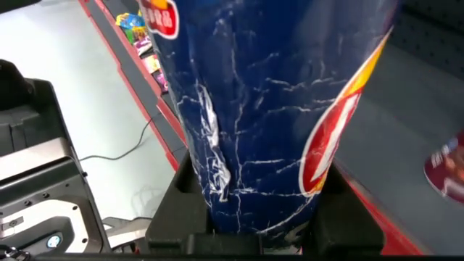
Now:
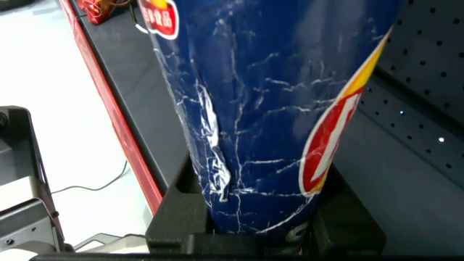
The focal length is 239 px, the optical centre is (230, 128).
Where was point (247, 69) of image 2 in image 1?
on the gripper
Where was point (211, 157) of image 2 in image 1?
on the gripper
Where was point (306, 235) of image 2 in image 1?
on the gripper
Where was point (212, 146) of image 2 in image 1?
on the gripper
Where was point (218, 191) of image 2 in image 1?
on the gripper
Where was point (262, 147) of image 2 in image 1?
on the gripper
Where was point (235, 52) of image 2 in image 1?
on the gripper
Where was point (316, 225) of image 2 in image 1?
on the gripper
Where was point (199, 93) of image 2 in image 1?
on the gripper
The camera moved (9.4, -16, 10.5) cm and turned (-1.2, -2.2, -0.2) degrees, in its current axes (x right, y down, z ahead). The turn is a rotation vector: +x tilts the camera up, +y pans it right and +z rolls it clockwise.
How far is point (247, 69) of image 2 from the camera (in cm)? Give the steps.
In image 1: it moves with the camera, so can't triangulate
Estimated depth: about 4.5 cm
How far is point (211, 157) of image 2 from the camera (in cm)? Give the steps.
In image 1: it moves with the camera, so can't triangulate
Estimated depth: about 6.1 cm
